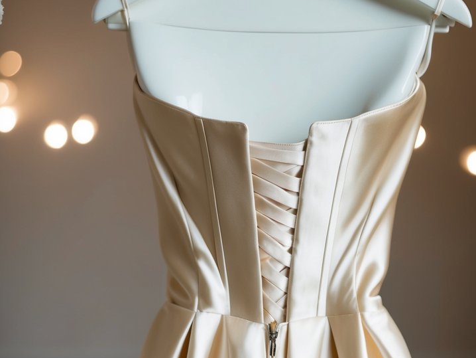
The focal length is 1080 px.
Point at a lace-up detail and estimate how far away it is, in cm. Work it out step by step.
Location: (276, 217)
Endpoints: (275, 319), (276, 145)
Apparent size = √((276 − 275)² + (319 − 145)²) = 174 px
True size ≈ 19.6 cm
Depth = focal length × true size ÷ apparent size = 1080 × 19.6 ÷ 174 = 121.7 cm
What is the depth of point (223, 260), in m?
1.209
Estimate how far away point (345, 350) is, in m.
1.200
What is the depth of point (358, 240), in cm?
122.0
